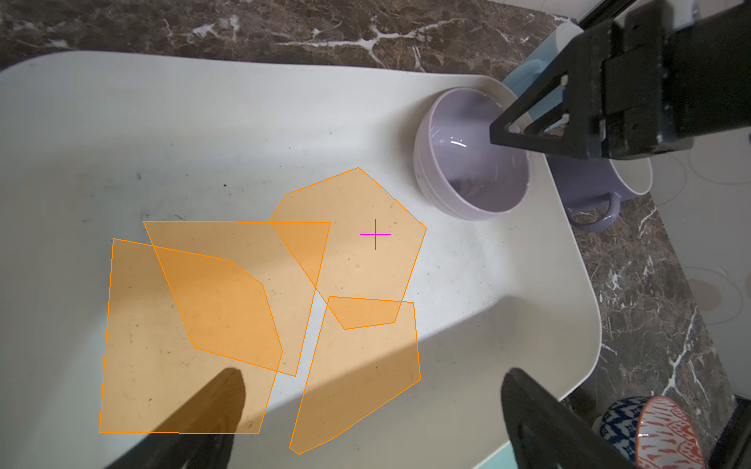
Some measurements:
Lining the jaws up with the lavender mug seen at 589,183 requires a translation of 9.9 inches to the right and 0.1 inches up.
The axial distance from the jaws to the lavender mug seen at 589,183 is 9.0 inches.
